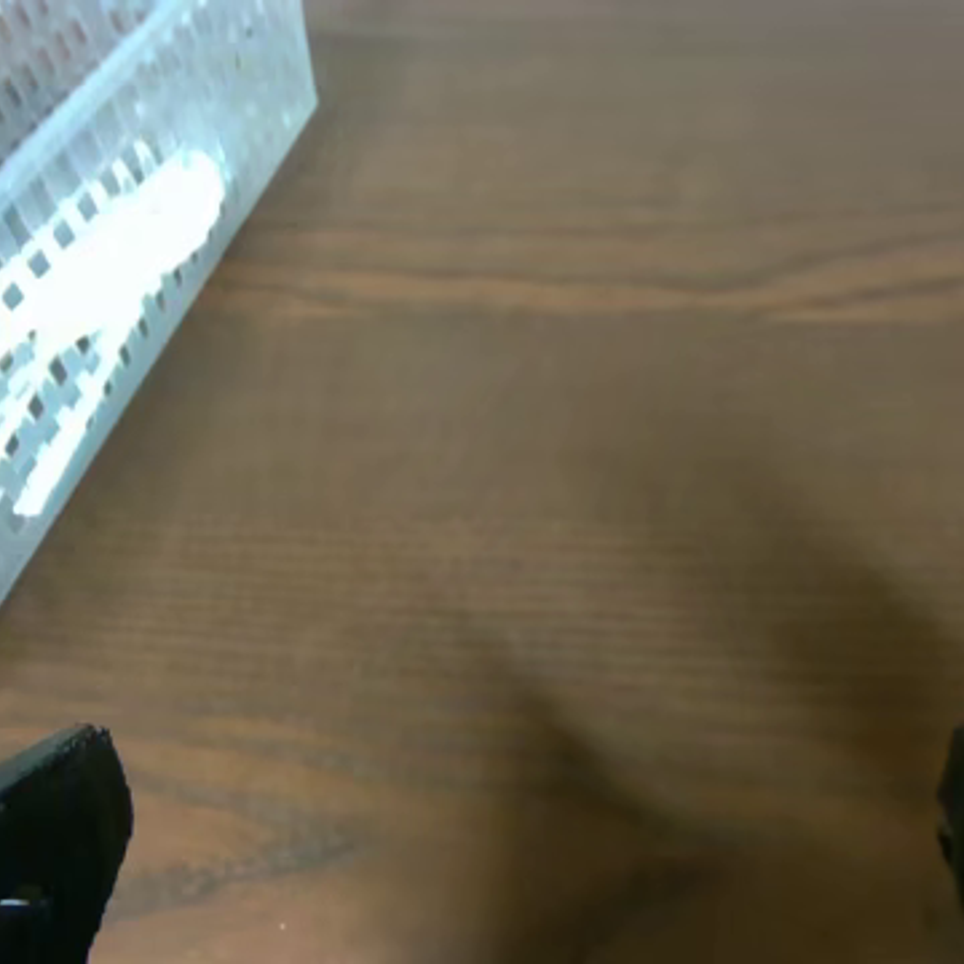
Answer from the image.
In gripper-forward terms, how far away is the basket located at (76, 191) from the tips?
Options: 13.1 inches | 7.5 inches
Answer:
7.5 inches
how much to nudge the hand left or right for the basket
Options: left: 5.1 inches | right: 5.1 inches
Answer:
left: 5.1 inches
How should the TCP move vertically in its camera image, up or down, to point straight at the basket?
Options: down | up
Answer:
up
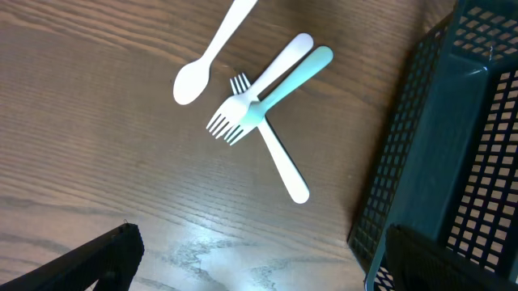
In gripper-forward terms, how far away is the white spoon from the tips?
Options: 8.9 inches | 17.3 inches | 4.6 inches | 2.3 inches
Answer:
8.9 inches
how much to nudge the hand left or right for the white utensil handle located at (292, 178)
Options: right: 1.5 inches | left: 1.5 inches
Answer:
right: 1.5 inches
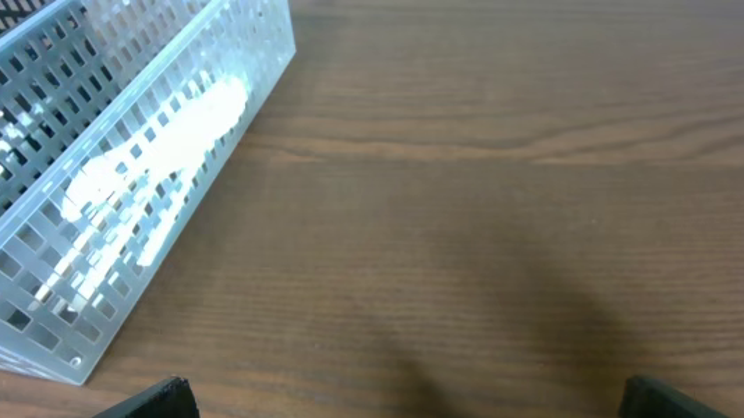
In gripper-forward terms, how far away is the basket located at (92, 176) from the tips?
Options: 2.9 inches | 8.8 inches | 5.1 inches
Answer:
5.1 inches
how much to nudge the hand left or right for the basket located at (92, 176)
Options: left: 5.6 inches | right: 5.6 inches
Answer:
left: 5.6 inches
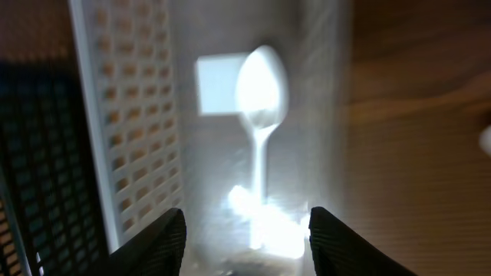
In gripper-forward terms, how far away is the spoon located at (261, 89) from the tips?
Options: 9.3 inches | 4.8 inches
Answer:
4.8 inches
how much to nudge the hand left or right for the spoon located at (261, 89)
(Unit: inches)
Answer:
Right: 0.6 inches.
